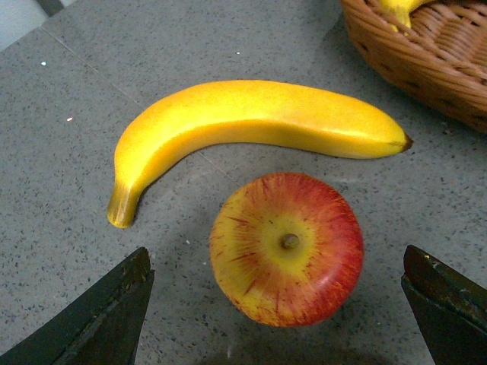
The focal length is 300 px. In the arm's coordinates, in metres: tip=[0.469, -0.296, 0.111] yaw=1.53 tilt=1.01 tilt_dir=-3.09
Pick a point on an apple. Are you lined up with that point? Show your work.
Apple: at (286, 242)
Where the gripper would land if it went straight down: (275, 257)
Offset right in the image ≈ 0.005 m
Offset up in the image ≈ 0.006 m
Image right, in the arm's axes = (cos(yaw), sin(yaw)) = (cos(1.53), sin(1.53)) = (0.041, 0.999)
Image up, in the arm's axes = (-sin(yaw), cos(yaw)) = (-0.999, 0.041)
Move = offset right × image right + offset up × image up = 0.005 × (0.041, 0.999) + 0.006 × (-0.999, 0.041) = (-0.006, 0.005) m
Goal = tip + move = (0.469, -0.296) + (-0.006, 0.005) = (0.463, -0.291) m
Distance to move = √((-0.006)² + 0.005²) = 0.008 m
Lined up (within 0.02 m)? 0.008 < 0.02, so yes
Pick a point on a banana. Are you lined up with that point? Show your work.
Banana: at (283, 114)
Where the gripper would land if it went straight down: (275, 257)
Offset right in the image ≈ 0.008 m
Offset up in the image ≈ 0.091 m
Image right, in the arm's axes = (cos(yaw), sin(yaw)) = (cos(1.53), sin(1.53)) = (0.041, 0.999)
Image up, in the arm's axes = (-sin(yaw), cos(yaw)) = (-0.999, 0.041)
Move = offset right × image right + offset up × image up = 0.008 × (0.041, 0.999) + 0.091 × (-0.999, 0.041) = (-0.091, 0.012) m
Goal = tip + move = (0.469, -0.296) + (-0.091, 0.012) = (0.378, -0.284) m
Distance to move = √((-0.091)² + 0.012²) = 0.092 m
Lined up (within 0.02 m)? 0.092 ≥ 0.02, so no
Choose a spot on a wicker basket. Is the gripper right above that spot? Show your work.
Wicker basket: at (435, 60)
Where the gripper would land if it went straight down: (275, 257)
Offset right in the image ≈ 0.089 m
Offset up in the image ≈ 0.103 m
Image right, in the arm's axes = (cos(yaw), sin(yaw)) = (cos(1.53), sin(1.53)) = (0.041, 0.999)
Image up, in the arm's axes = (-sin(yaw), cos(yaw)) = (-0.999, 0.041)
Move = offset right × image right + offset up × image up = 0.089 × (0.041, 0.999) + 0.103 × (-0.999, 0.041) = (-0.099, 0.093) m
Goal = tip + move = (0.469, -0.296) + (-0.099, 0.093) = (0.370, -0.203) m
Distance to move = √((-0.099)² + 0.093²) = 0.136 m
Lined up (within 0.02 m)? 0.136 ≥ 0.02, so no
